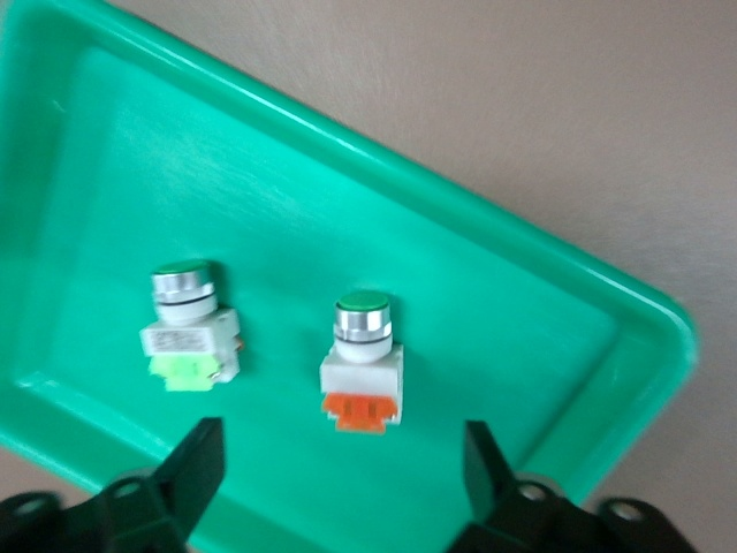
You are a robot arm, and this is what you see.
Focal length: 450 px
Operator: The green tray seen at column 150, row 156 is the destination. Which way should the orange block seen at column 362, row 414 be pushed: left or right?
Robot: left
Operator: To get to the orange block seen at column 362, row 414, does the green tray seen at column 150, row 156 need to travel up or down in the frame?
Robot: down
